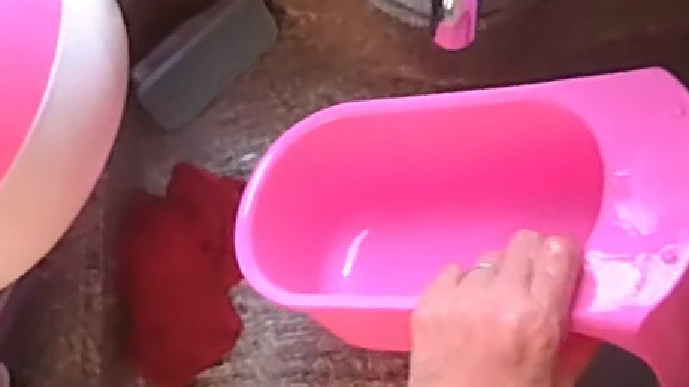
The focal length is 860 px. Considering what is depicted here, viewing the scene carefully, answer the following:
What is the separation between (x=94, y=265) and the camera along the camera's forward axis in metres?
0.680

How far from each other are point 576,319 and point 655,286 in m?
0.043

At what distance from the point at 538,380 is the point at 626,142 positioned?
0.145 metres

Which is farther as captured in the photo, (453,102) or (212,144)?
(212,144)

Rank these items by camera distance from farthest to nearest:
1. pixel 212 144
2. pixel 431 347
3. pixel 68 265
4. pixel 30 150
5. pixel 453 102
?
pixel 212 144, pixel 68 265, pixel 453 102, pixel 431 347, pixel 30 150

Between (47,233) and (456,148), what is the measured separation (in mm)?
243

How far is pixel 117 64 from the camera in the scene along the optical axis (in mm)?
440

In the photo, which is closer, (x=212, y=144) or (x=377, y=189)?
(x=377, y=189)

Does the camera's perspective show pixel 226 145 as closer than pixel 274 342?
No

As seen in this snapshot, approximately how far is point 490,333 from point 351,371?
11.09 inches

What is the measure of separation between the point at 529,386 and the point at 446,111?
189 mm

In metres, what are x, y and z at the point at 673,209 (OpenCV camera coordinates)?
(0.172, 0.009, 0.437)

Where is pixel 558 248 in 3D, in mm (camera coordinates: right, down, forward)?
(107, 28, 423)

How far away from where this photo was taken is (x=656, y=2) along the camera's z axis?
81.1 cm

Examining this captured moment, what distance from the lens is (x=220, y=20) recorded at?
74.9 cm

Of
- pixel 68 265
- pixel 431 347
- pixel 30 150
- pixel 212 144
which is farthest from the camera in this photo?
pixel 212 144

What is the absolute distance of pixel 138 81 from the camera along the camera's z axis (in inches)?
29.05

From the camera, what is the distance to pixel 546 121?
500 mm

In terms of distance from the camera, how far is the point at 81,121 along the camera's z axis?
1.361 feet

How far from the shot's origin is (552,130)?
1.642ft

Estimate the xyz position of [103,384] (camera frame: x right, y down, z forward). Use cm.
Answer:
(-18.1, 14.5, 66.2)

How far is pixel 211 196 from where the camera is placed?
2.407 ft

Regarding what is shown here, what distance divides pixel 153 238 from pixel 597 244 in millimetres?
394
